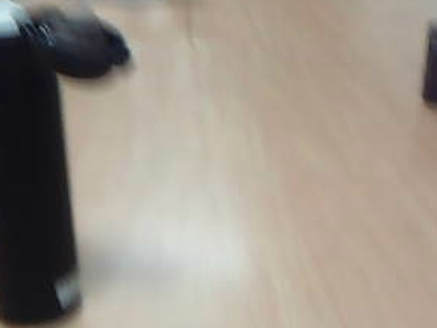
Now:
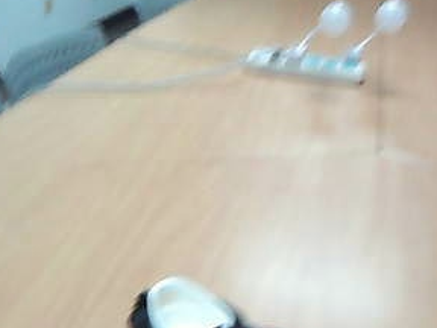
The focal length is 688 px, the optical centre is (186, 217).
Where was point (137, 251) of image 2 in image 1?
out of view
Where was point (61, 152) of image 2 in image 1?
out of view
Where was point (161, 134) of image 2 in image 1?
out of view
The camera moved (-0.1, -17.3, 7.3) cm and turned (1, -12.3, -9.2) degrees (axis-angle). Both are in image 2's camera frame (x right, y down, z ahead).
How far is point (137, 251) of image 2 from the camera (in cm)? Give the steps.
Match in image 1: out of view, so can't triangulate
Estimated depth ≈ 88.0 cm
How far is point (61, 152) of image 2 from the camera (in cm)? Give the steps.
Match in image 1: out of view, so can't triangulate
Estimated depth ≈ 118.6 cm
